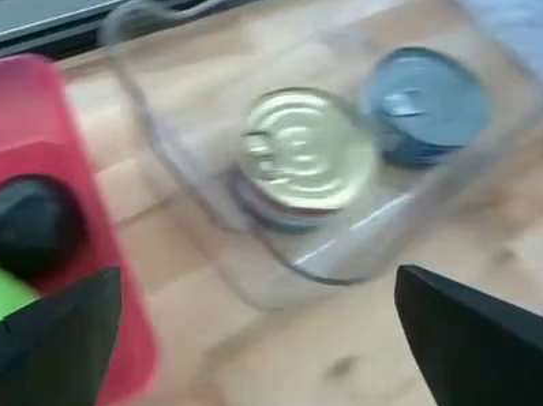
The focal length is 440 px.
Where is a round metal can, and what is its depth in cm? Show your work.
Pixel: (426, 98)
Edges: (395, 50), (450, 152)
Size in pixels = √((450 − 395)² + (152 − 50)²) = 116 px
Physical size ≈ 8.5 cm
Distance from the camera = focal length × physical size ÷ size in pixels = 440 × 8.5 ÷ 116 = 32.2 cm
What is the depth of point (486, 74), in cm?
37.5
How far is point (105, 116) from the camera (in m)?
0.30
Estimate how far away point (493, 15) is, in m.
0.39
